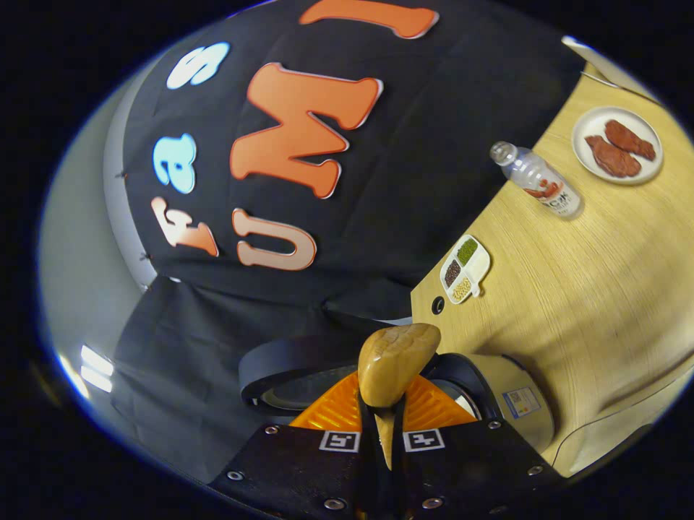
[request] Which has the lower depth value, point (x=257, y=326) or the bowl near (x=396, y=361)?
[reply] The bowl near (x=396, y=361).
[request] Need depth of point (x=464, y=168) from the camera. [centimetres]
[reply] 46 cm.
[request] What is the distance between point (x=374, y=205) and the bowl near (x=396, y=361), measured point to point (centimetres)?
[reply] 54 cm.
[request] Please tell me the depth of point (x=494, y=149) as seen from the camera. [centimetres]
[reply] 24 cm.
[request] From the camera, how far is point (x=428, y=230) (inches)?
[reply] 25 in.
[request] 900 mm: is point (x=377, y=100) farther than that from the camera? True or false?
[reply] False.
